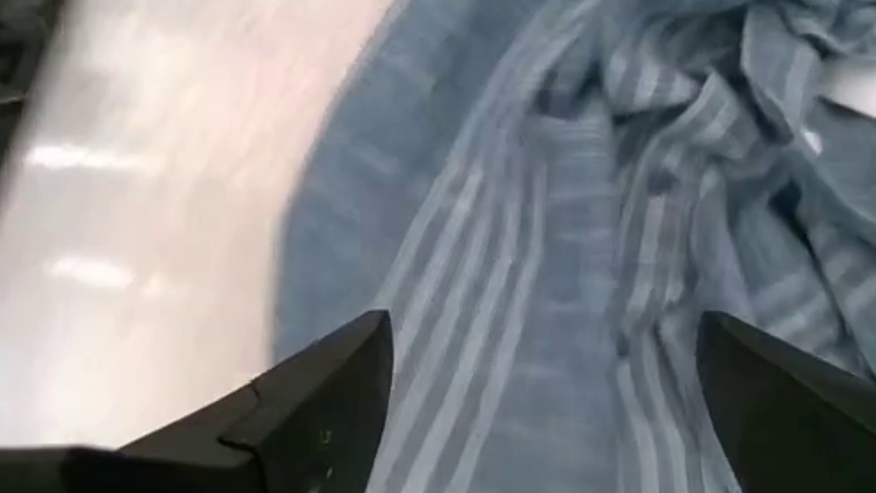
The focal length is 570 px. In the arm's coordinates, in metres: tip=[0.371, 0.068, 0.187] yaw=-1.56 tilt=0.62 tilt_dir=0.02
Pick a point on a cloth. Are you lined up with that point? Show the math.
Cloth: at (590, 175)
Spot straight below the gripper: (516, 369)
Offset right in the image ≈ 0.037 m
Offset up in the image ≈ 0.093 m
Image right, in the arm's axes = (cos(yaw), sin(yaw)) = (cos(-1.56), sin(-1.56)) = (0.011, -1.000)
Image up, in the arm's axes = (-sin(yaw), cos(yaw)) = (1.000, 0.011)
Move = offset right * image right + offset up * image up = 0.037 * (0.011, -1.000) + 0.093 * (1.000, 0.011) = (0.093, -0.036) m
New position = tip + move = (0.371, 0.068) + (0.093, -0.036) = (0.464, 0.032) m
Distance to move = sqrt(0.093^2 + (-0.036)^2) = 0.100 m
Lined up (within 0.02 m)? 0.100 >= 0.02, so no
